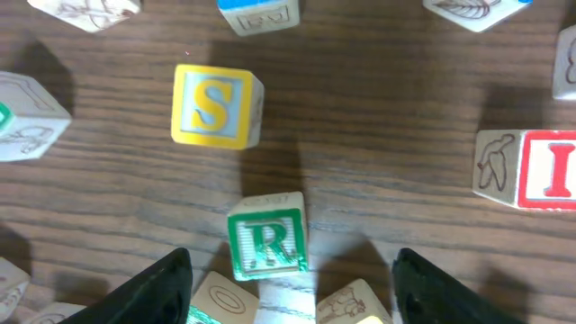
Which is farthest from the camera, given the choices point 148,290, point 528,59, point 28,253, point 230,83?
point 28,253

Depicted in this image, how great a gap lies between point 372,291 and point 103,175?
0.15 metres

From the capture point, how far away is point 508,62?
5.18 inches

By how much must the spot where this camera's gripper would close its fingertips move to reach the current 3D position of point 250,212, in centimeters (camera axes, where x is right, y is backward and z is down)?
(-1.5, -2.0, -1.4)

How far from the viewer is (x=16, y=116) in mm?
118

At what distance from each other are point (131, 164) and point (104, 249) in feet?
0.16

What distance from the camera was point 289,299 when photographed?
0.490 ft

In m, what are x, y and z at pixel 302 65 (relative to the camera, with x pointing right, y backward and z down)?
(0.006, -0.137, -0.045)

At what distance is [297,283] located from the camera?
148 millimetres

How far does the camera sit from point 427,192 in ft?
0.46

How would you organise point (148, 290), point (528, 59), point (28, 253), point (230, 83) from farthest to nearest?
point (28, 253)
point (528, 59)
point (230, 83)
point (148, 290)

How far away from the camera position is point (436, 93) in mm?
135

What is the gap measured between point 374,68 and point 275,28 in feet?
0.16

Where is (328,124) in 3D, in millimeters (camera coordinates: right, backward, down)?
(18, -139, -18)

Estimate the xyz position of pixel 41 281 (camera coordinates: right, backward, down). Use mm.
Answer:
(-134, -156, 64)

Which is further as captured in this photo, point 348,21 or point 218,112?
point 348,21

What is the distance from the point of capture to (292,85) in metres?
0.14

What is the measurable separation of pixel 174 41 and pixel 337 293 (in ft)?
0.48

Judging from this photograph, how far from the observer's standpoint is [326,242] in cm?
14.5

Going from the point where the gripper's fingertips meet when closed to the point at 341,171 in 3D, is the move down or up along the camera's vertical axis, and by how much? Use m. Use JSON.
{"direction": "up", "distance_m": 0.029}

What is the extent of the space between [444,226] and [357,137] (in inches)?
2.38

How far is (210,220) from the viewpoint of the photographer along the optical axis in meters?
0.15

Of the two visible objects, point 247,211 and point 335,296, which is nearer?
point 247,211

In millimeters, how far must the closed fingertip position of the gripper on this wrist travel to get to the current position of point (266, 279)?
61

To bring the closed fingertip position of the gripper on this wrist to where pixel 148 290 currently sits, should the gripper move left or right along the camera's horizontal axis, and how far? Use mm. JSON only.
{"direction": "left", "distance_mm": 32}

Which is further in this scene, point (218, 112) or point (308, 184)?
point (308, 184)

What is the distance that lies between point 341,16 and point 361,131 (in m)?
0.05
